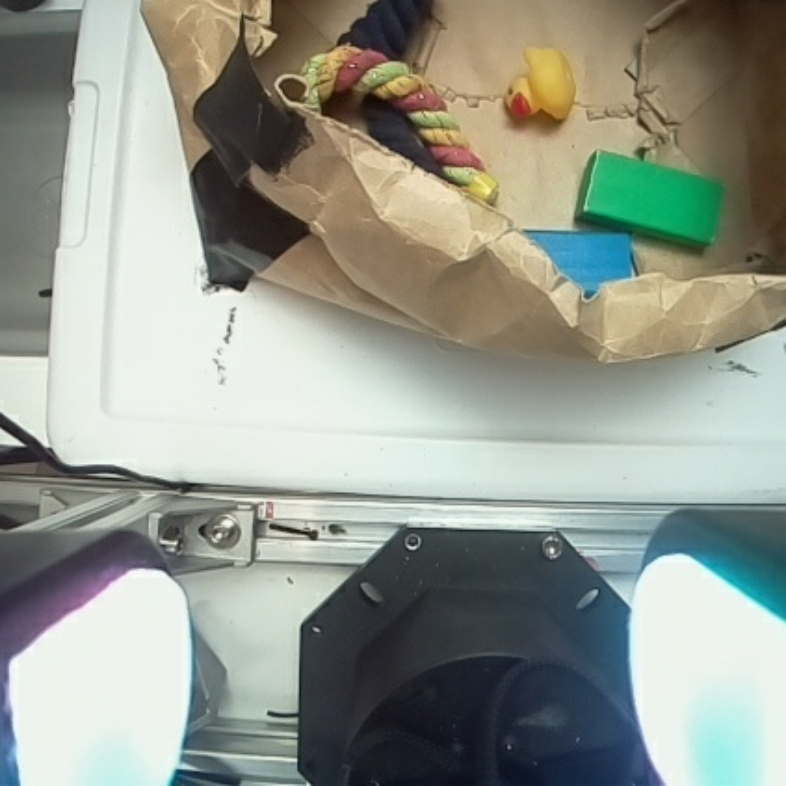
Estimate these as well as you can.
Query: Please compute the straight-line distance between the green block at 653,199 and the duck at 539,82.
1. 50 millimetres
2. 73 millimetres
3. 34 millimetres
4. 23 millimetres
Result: 2. 73 millimetres
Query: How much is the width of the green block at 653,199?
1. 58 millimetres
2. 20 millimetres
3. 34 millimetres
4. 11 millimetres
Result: 3. 34 millimetres
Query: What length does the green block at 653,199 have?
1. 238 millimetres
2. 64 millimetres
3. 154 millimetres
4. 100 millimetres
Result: 2. 64 millimetres
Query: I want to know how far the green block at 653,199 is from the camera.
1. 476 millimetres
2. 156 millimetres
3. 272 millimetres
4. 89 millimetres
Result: 3. 272 millimetres
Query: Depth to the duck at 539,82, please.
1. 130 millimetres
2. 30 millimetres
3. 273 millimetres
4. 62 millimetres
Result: 3. 273 millimetres
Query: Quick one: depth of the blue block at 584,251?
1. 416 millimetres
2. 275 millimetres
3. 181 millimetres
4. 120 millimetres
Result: 2. 275 millimetres
